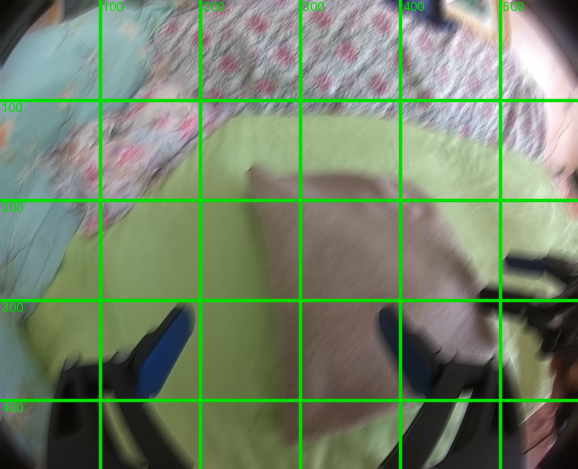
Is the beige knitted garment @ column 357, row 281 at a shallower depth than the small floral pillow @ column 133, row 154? Yes
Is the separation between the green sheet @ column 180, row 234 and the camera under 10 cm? No
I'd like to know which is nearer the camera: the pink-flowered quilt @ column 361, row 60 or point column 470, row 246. point column 470, row 246
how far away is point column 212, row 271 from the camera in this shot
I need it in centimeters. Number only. 25.8
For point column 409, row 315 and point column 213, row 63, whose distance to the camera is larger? point column 213, row 63
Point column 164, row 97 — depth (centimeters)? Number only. 38.2
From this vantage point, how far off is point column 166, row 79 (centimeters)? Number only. 41.1
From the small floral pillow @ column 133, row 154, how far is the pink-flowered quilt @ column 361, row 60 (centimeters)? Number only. 54.0
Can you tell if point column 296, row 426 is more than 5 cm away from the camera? Yes
